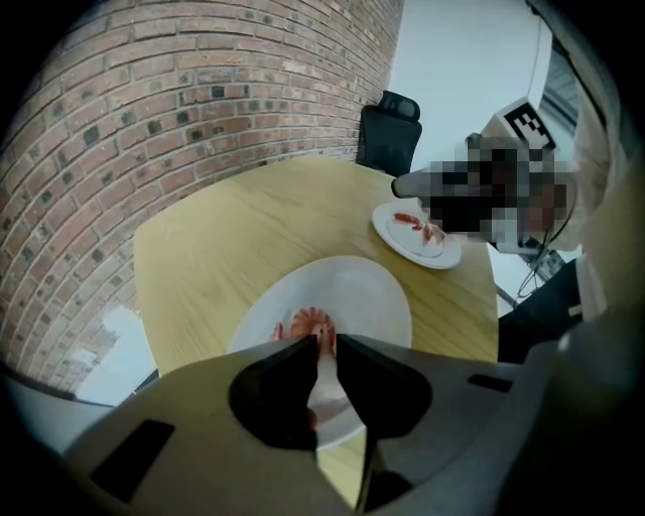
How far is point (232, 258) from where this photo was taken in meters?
0.17

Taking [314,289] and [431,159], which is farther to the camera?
[431,159]

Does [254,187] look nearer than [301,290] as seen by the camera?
No

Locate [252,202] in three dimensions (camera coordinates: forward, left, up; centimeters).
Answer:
(25.5, 13.5, 10.7)

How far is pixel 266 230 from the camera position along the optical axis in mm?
207

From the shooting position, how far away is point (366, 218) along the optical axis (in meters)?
0.24

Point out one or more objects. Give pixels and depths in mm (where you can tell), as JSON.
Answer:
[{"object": "shrimp", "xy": [312, 325], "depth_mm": 135}, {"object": "brick wall", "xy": [151, 131]}]

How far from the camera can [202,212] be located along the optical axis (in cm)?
23.0

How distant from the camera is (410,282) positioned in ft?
0.54

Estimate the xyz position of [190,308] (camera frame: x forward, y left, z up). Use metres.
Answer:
(0.124, 0.141, -0.052)

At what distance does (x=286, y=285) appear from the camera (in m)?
0.14

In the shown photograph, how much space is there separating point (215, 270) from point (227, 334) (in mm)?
80

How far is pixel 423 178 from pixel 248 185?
335 millimetres

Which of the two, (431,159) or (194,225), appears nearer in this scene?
(194,225)

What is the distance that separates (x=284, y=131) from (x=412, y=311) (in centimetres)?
77.7

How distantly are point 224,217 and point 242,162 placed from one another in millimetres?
429

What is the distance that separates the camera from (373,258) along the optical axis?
0.610 ft

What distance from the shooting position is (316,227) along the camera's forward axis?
21.8 centimetres
